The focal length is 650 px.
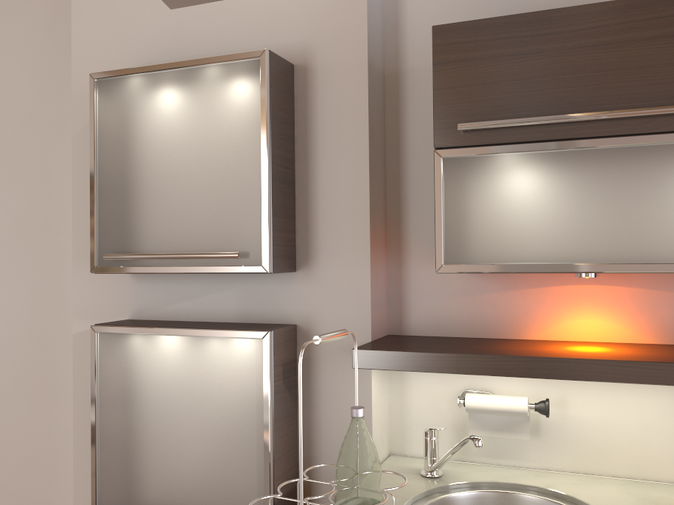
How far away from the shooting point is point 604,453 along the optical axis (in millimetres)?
1708

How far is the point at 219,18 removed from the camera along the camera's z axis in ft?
6.49

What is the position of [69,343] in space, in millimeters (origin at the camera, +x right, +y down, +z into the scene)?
(-967, 329, 2391)

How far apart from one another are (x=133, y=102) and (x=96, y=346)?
0.72 m

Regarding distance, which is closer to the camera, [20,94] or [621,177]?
[621,177]

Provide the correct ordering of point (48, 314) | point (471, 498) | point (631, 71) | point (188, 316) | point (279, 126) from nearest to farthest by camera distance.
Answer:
point (631, 71), point (471, 498), point (279, 126), point (188, 316), point (48, 314)

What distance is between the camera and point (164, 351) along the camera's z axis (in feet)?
6.10

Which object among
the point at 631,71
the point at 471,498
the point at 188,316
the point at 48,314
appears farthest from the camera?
the point at 48,314

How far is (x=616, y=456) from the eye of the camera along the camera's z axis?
5.56 feet

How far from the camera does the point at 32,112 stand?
8.07ft

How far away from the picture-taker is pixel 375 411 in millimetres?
1817

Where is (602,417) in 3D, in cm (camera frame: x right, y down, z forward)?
(70, 43, 171)

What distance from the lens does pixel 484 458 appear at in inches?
71.9

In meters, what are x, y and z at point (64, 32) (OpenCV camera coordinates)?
(-1.00, -0.81, 2.40)

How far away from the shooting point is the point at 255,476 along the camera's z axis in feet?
5.74

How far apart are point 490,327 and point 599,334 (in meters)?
0.28

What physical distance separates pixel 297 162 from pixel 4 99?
4.47 ft

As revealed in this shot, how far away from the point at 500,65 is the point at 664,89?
0.35 metres

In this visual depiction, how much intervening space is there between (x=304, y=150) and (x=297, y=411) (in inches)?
29.4

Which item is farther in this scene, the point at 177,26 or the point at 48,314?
the point at 48,314

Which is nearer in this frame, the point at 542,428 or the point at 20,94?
the point at 542,428

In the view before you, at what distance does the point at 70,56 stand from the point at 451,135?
1.57m

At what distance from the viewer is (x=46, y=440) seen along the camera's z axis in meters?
2.43
